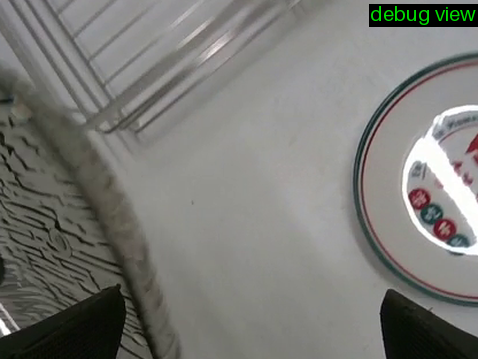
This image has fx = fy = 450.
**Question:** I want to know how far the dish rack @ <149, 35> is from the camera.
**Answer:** ~17.4 inches

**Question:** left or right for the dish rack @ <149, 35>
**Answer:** left

